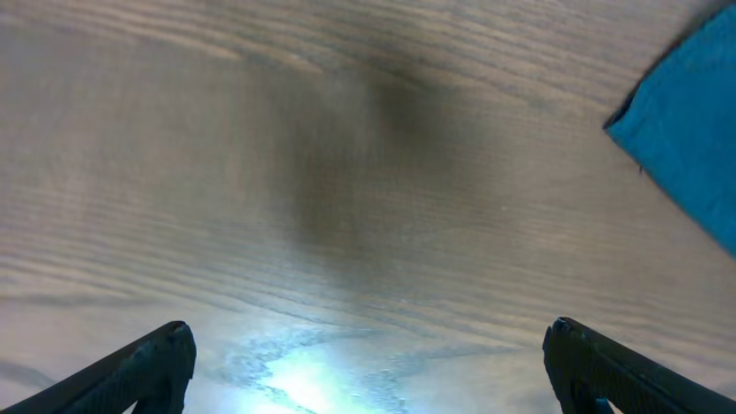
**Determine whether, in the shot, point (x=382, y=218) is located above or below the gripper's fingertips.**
Above

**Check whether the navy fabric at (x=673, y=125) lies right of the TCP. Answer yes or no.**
Yes

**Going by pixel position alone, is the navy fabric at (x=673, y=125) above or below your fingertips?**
Above

